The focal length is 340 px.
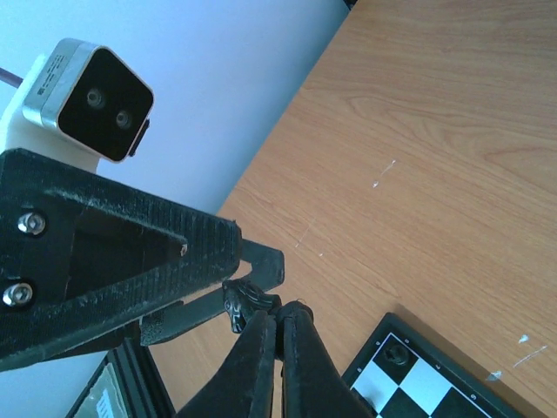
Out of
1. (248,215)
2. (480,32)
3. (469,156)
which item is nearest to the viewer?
(469,156)

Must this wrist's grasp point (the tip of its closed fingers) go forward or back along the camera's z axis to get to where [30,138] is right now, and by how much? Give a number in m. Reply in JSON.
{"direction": "forward", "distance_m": 0.049}

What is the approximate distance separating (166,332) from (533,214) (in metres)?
0.314

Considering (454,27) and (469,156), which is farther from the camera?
(454,27)

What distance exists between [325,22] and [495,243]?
1.528 feet

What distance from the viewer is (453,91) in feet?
1.257

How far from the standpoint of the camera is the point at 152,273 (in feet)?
0.329

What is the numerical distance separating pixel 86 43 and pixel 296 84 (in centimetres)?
50.5

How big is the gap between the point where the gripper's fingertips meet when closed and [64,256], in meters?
0.075

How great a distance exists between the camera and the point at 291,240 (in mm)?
456

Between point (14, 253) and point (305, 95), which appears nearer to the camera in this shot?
point (14, 253)

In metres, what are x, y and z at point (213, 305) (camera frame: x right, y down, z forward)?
(-0.029, 0.043, 0.152)

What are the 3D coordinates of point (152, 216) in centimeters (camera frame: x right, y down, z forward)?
(-3.9, 0.2, 10.5)

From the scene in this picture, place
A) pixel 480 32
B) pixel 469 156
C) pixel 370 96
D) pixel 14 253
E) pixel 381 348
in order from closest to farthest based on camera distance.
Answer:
pixel 14 253 < pixel 381 348 < pixel 469 156 < pixel 480 32 < pixel 370 96

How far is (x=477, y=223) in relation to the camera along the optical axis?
0.323 metres

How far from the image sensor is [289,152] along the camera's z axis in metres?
0.517

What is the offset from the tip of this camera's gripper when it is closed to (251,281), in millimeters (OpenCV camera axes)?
(-13, -2, 55)

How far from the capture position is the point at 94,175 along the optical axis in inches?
4.22

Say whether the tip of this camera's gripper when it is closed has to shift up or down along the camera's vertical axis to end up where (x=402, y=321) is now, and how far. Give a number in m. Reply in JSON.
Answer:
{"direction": "down", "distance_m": 0.074}

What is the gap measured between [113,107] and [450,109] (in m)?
0.354

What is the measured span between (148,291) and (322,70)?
1.669ft

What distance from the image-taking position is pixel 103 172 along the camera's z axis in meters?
0.498

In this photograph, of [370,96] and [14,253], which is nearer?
[14,253]

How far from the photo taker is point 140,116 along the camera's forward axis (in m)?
0.174

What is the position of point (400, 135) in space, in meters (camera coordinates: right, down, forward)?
(0.146, -0.087, 0.407)

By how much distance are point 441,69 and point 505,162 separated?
0.146m

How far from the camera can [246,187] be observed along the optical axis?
550 mm
